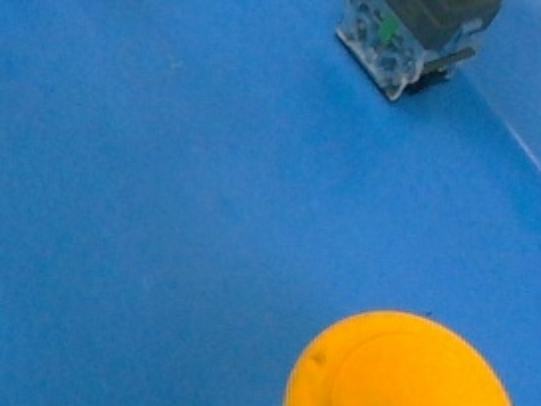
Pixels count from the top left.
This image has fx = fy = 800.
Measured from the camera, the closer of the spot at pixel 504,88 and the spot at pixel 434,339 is the spot at pixel 434,339.
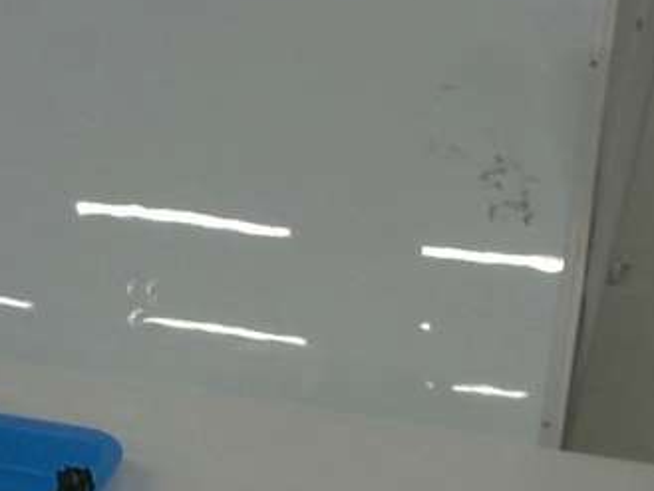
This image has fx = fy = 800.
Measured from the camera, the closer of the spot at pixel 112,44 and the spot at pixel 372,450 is the spot at pixel 372,450.
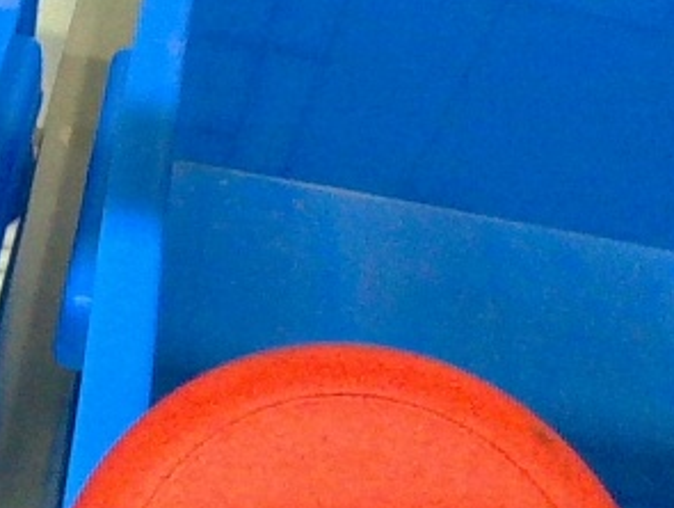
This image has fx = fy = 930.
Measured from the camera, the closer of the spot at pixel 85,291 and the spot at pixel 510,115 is the spot at pixel 85,291.
